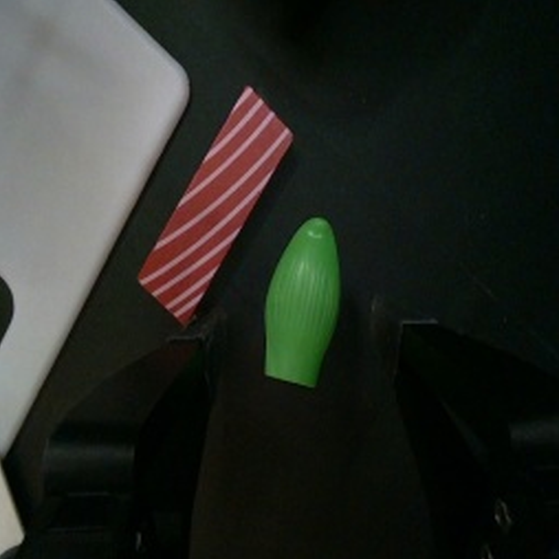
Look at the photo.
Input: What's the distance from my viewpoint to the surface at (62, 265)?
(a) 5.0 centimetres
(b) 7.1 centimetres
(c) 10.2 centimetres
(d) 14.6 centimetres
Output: d
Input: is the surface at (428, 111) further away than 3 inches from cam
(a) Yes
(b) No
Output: a
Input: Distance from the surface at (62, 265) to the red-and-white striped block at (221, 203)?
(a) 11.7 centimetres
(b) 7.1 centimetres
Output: b
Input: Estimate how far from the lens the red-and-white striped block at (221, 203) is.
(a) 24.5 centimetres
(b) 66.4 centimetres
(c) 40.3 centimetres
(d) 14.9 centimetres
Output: d
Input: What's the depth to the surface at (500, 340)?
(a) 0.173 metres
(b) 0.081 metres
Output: a
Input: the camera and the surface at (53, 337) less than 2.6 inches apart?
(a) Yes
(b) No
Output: b
